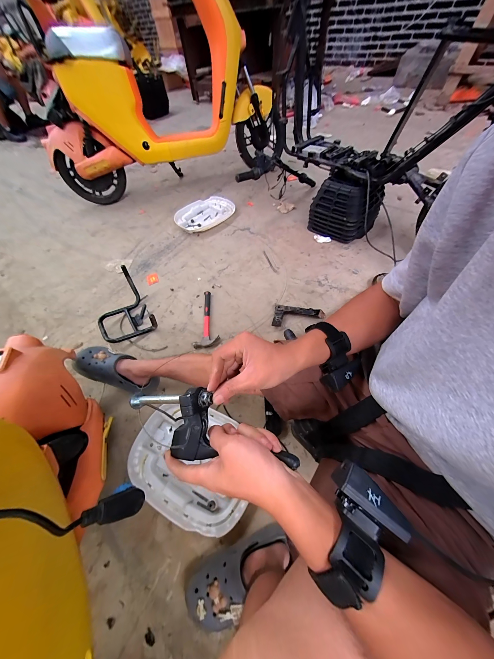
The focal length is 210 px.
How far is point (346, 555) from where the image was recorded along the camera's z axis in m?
0.167

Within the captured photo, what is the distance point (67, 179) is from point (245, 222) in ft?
3.822

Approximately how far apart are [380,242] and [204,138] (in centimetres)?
116.0

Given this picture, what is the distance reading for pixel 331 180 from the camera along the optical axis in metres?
0.948

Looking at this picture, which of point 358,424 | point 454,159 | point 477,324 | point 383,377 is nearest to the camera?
point 477,324

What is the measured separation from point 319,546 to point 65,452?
47.2cm

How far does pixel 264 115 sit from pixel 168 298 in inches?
54.25

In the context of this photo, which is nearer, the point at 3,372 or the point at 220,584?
the point at 3,372

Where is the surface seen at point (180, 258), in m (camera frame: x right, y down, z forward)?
(-0.342, -0.366, 1.100)

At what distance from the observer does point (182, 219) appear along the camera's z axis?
3.951 ft

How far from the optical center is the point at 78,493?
1.360ft

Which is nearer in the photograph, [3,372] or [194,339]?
[3,372]

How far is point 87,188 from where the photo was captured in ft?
4.547

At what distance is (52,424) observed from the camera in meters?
0.423

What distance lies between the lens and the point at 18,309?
38.68 inches

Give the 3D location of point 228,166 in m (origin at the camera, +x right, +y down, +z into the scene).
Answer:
(-0.144, -1.268, 1.659)

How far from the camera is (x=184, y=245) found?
116.0 cm

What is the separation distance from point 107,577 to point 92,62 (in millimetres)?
1957

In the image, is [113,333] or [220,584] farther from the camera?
[113,333]

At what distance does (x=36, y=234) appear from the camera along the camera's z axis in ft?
4.509

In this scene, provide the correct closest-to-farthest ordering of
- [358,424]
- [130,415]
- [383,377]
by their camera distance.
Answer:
[383,377] → [358,424] → [130,415]

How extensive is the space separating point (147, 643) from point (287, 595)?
21.52 inches

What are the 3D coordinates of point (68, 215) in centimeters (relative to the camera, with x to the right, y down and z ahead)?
(-114.6, -72.8, 137.2)
